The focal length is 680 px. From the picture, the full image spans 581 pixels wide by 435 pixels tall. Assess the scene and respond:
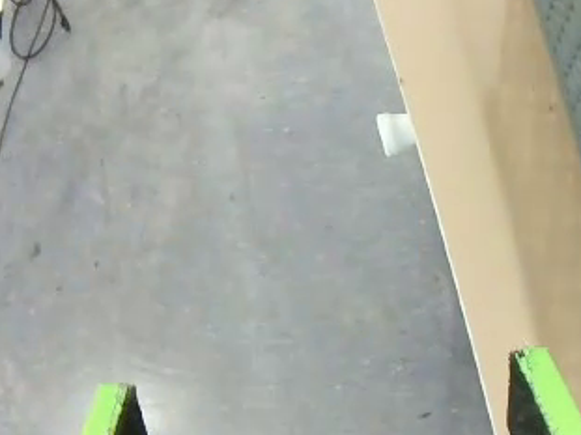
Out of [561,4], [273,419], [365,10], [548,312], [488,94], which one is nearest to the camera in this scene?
[561,4]

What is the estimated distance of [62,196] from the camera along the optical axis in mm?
1370

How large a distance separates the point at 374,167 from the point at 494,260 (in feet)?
3.021

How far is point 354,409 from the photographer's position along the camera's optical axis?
1.186 m

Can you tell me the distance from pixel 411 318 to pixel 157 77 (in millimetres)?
708

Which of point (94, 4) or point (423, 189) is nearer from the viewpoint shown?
point (423, 189)

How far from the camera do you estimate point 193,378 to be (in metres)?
1.252

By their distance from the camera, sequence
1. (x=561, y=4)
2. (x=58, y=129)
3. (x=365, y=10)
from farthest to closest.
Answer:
(x=58, y=129) > (x=365, y=10) > (x=561, y=4)

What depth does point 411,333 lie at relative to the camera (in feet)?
3.899

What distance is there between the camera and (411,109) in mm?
360

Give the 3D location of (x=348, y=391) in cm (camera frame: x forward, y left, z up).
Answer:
(119.3, -10.2, -31.5)

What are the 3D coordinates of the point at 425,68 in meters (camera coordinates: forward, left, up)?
(0.362, -0.074, 0.083)

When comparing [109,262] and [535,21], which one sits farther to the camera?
[109,262]

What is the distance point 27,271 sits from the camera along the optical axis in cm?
135.8

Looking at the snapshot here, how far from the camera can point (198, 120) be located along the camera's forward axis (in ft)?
4.383

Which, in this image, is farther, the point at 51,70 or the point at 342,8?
the point at 51,70

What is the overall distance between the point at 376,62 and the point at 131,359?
2.466ft

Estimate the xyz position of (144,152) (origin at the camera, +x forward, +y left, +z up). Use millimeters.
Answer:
(1348, 297, 130)

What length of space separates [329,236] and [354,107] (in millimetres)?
252

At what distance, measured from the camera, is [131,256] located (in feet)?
4.314

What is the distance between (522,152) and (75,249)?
1152 mm

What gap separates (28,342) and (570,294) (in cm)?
124.1

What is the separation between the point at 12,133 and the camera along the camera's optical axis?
1425mm
